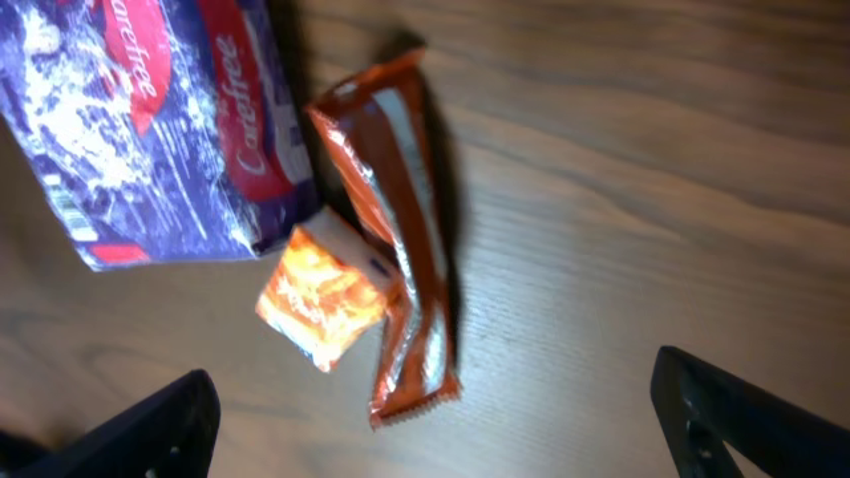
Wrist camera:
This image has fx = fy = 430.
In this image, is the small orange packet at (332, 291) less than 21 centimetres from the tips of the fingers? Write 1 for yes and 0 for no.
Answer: 1
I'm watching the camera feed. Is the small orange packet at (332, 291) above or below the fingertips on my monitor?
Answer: above
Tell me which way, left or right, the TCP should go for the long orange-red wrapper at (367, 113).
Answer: left
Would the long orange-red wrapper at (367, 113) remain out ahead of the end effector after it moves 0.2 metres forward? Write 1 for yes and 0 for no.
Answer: 0
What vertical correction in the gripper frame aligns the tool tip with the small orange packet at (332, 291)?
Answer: 3.1 centimetres down
